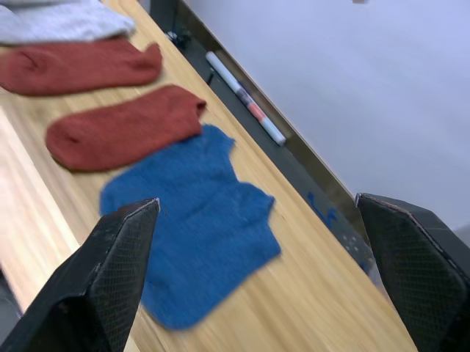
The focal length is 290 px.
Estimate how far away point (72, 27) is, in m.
0.396
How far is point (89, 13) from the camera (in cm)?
42.4
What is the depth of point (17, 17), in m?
0.371
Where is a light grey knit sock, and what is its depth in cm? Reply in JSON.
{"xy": [28, 22], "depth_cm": 37.3}
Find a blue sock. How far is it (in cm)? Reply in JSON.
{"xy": [213, 235], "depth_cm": 30.8}
